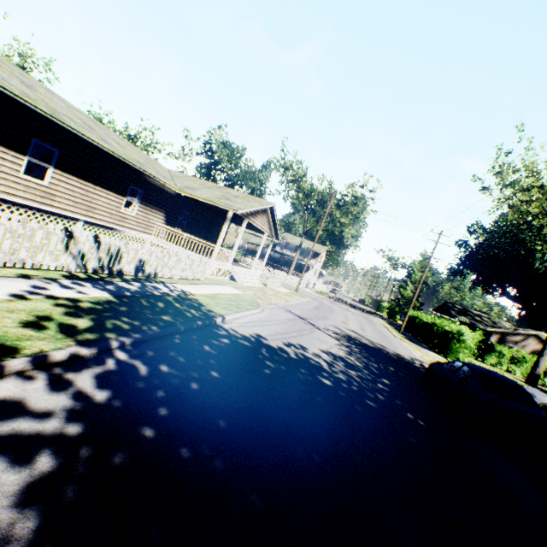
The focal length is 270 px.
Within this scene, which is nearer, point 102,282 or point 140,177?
point 102,282

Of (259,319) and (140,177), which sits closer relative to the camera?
(259,319)

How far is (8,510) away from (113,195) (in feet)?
51.1

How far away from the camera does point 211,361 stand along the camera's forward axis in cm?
583

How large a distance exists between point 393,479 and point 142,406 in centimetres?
389

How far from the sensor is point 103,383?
3.85m

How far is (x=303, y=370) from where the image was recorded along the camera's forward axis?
7.37 meters

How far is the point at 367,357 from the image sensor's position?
39.1 feet

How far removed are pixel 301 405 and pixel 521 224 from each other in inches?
1527

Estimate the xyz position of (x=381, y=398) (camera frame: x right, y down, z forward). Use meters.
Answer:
(2.97, 3.44, 7.52)

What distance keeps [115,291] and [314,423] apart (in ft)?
20.4

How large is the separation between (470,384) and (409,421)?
3.22 meters

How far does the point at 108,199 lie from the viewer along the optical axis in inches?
575

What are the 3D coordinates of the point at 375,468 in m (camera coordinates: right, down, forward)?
(1.60, 3.05, 4.27)

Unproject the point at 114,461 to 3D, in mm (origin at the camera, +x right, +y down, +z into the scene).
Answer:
(-1600, 1892, 2746)

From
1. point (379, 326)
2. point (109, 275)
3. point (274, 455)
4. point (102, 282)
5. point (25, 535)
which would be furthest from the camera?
point (379, 326)

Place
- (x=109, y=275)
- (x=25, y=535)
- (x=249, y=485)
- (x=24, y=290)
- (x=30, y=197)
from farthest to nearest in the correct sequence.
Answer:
(x=30, y=197) > (x=109, y=275) > (x=24, y=290) > (x=249, y=485) > (x=25, y=535)

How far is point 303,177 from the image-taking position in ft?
142

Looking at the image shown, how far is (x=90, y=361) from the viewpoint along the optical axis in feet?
13.9

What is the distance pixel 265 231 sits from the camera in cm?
2358

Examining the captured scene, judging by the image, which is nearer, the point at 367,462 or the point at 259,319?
the point at 367,462

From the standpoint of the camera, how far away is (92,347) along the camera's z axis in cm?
441

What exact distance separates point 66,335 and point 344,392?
6.05 metres
